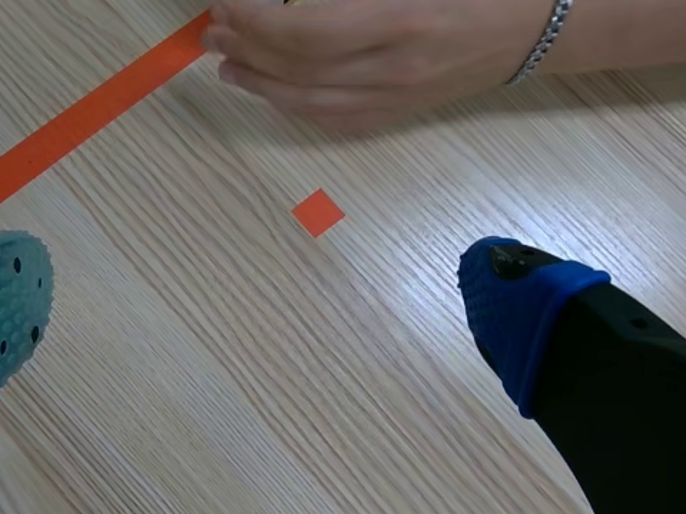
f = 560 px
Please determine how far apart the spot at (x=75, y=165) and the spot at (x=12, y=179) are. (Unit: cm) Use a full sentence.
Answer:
Measured in 3D, the distance from the spot at (x=75, y=165) to the spot at (x=12, y=179) is 3.0 cm.
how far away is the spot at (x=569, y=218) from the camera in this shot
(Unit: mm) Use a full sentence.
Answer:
The camera is separated from the spot at (x=569, y=218) by 304 mm.
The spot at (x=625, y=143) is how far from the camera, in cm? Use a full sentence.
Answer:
Measured from the camera, the spot at (x=625, y=143) is 32.1 cm away.
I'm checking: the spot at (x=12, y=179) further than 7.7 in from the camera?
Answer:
yes
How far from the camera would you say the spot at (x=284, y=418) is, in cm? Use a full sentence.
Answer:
The depth of the spot at (x=284, y=418) is 25.6 cm.
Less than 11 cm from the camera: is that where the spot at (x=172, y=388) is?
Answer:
no
